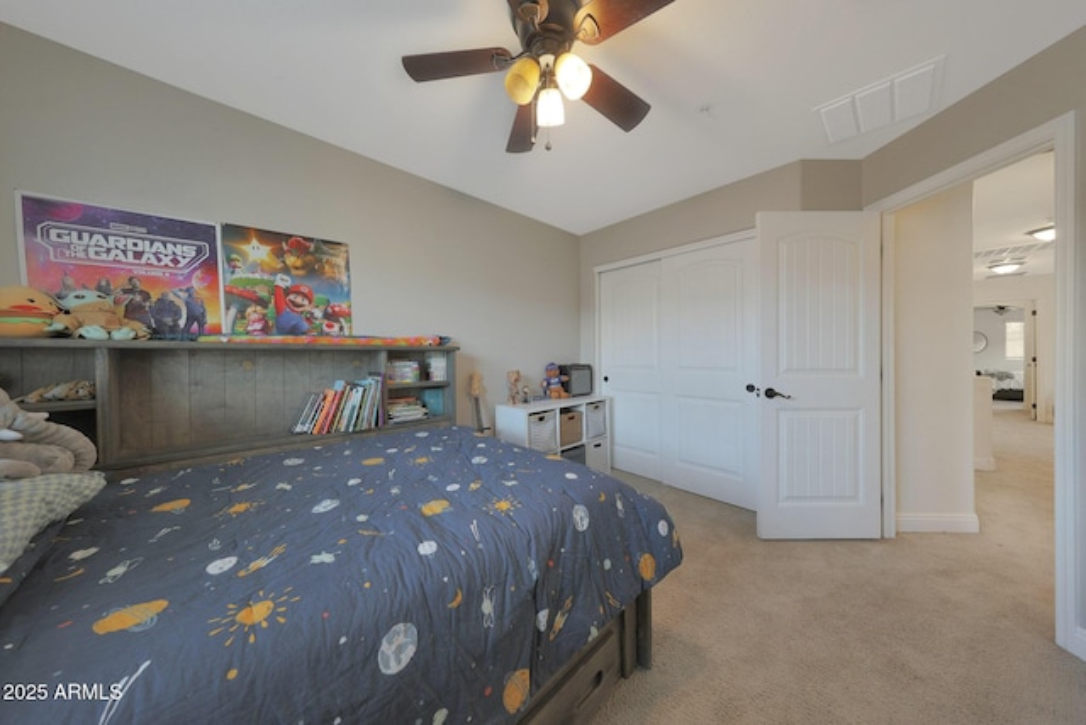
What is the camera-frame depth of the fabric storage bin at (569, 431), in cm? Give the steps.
Opposite edges: (570, 411), (571, 445)
Actual span across the line of sight ≈ 28.0 cm
Span in the image = √((571 - 570)² + (445 - 411)²) = 34 px
Focal length ≈ 370 px
Distance = focal length · actual span / span in the image = 370 · 28.0 / 34 = 304.7 cm
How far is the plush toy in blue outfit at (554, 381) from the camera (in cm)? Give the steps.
Opposite edges: (553, 362), (553, 399)
Actual span across the line of sight ≈ 33.3 cm
Span in the image = 399 - 362 = 37 px
Distance = focal length · actual span / span in the image = 370 · 33.3 / 37 = 333.0 cm
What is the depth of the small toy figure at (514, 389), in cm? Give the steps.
Opposite edges: (514, 369), (514, 404)
Actual span across the line of sight ≈ 29.0 cm
Span in the image = 404 - 369 = 35 px
Distance = focal length · actual span / span in the image = 370 · 29.0 / 35 = 306.6 cm
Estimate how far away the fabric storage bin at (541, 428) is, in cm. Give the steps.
Opposite edges: (545, 411), (545, 452)
Actual span across the line of sight ≈ 31.8 cm
Span in the image = 452 - 411 = 41 px
Distance = focal length · actual span / span in the image = 370 · 31.8 / 41 = 287.0 cm
